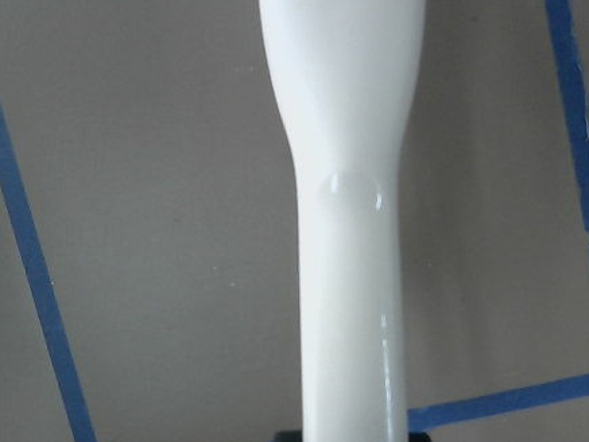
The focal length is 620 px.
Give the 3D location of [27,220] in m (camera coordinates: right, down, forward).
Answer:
(-0.116, 0.000, 0.273)

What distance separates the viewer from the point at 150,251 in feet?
0.889

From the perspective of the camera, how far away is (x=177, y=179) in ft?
0.877

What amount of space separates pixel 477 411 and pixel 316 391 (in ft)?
0.511

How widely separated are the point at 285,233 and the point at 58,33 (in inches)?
4.97

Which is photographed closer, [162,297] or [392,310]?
[392,310]

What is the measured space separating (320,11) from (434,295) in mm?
152

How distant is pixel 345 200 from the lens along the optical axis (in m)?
0.142

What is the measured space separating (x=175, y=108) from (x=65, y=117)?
0.048 metres

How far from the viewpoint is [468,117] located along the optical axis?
0.256 meters

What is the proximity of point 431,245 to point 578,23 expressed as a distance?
0.107 metres

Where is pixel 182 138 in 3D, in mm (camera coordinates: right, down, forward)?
(-47, -35, 265)

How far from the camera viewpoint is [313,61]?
147mm

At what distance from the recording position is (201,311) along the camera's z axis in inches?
10.71

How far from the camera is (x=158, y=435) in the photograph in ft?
0.914

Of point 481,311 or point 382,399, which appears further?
point 481,311

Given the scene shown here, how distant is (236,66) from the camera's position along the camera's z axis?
0.261 m

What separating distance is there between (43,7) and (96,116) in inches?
1.94

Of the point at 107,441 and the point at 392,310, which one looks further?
the point at 107,441

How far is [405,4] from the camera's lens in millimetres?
149

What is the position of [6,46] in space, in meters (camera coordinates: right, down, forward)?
(-0.121, -0.073, 0.267)
